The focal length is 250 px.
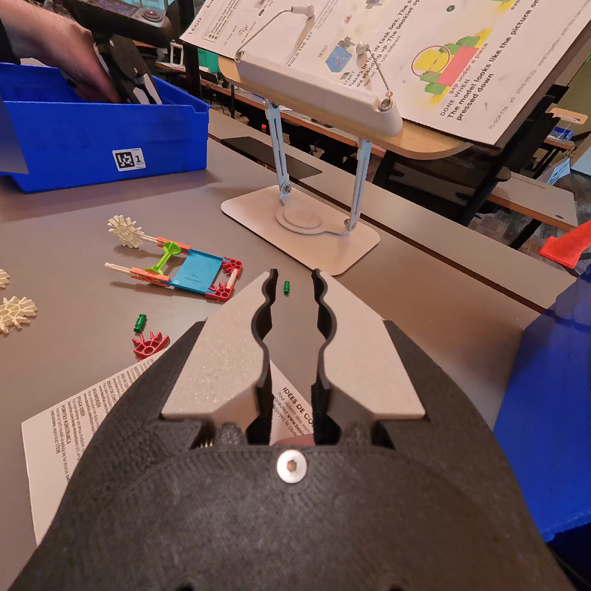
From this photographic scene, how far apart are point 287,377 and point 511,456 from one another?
0.16 meters

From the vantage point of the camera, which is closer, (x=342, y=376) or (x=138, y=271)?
(x=342, y=376)

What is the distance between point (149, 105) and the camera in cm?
35.1

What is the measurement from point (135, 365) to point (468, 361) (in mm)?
309

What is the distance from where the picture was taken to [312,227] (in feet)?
1.24

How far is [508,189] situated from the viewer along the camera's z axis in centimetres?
138.3

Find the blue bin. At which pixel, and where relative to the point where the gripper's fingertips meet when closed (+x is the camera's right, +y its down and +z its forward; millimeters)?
(80,137), offset (-283, -192, 173)

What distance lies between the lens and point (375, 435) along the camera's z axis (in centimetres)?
6.4

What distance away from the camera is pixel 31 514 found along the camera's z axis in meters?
0.12

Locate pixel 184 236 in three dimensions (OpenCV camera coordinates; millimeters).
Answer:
(-146, -78, 326)

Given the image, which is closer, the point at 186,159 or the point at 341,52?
the point at 341,52

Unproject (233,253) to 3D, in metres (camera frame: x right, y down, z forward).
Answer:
(-0.080, -0.055, 0.320)

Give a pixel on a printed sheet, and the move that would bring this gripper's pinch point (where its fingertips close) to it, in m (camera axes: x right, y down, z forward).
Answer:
(80, 412), offset (-0.135, 0.088, 0.003)

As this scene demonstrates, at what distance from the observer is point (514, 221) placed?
2.90 meters

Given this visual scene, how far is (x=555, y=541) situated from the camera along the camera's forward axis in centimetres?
14.9

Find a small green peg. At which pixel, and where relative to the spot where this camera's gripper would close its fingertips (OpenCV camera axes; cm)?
[287, 287], offset (-1.0, 0.6, 13.2)

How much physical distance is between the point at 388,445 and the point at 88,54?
1.910 ft

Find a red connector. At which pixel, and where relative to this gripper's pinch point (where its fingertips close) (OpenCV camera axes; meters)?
[150,345], offset (-0.122, 0.057, 0.055)

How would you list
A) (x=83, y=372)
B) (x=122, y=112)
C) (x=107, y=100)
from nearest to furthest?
(x=83, y=372)
(x=122, y=112)
(x=107, y=100)

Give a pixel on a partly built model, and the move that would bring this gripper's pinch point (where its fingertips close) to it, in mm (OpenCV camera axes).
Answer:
[195,272], offset (-112, -11, 123)

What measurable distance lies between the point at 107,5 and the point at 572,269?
3.54 metres

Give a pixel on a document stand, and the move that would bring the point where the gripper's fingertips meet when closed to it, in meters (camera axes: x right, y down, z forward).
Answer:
(300, 224), offset (0.007, -0.093, 0.224)

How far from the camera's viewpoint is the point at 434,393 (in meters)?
0.07
